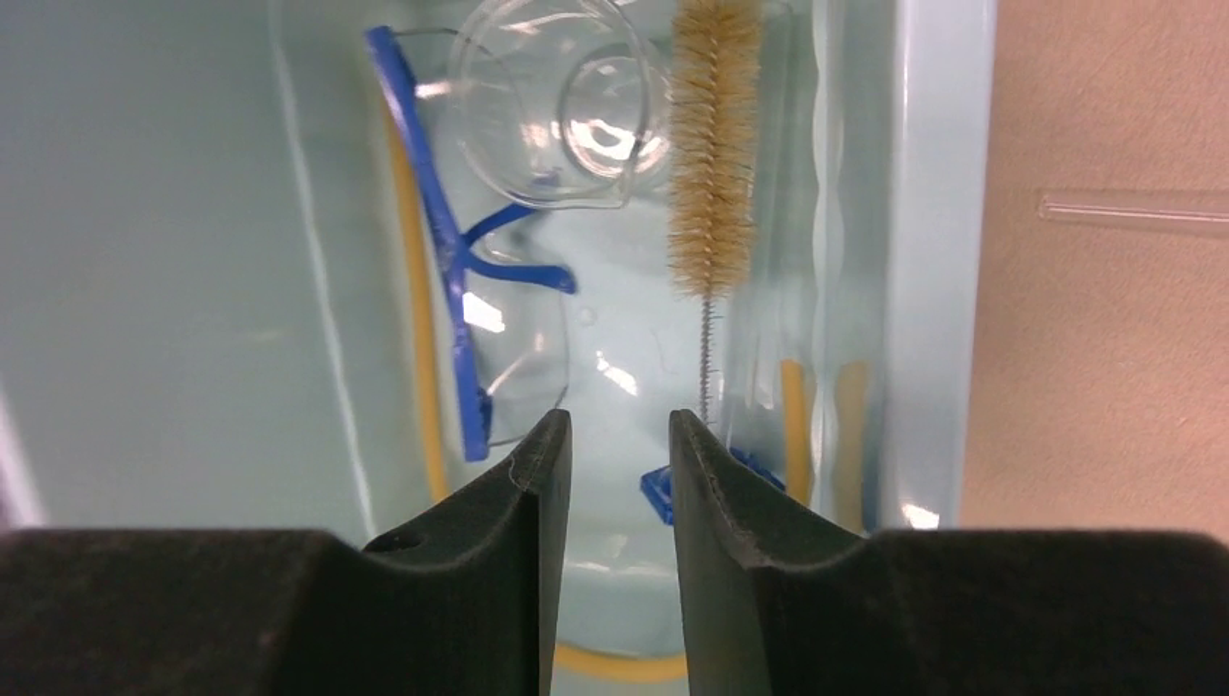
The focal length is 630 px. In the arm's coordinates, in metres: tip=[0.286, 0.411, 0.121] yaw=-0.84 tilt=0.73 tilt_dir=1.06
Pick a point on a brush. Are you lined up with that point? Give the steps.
Brush: pixel (715, 76)
Where the gripper would land if lowered vertically: (692, 345)
Offset right in the image ≈ 0.011 m
Offset up in the image ≈ 0.089 m
Image right, in the arm's axes = (cos(yaw), sin(yaw)) = (cos(-0.84), sin(-0.84)) = (0.667, -0.745)
Image up, in the arm's axes = (-sin(yaw), cos(yaw)) = (0.745, 0.667)
Move = offset right × image right + offset up × image up = 0.011 × (0.667, -0.745) + 0.089 × (0.745, 0.667) = (0.074, 0.051) m
New position = tip + move = (0.286, 0.411) + (0.074, 0.051) = (0.360, 0.462) m
Length of the move = √(0.074² + 0.051²) = 0.090 m
Lined up (within 0.02 m)? 0.090 ≥ 0.02, so no
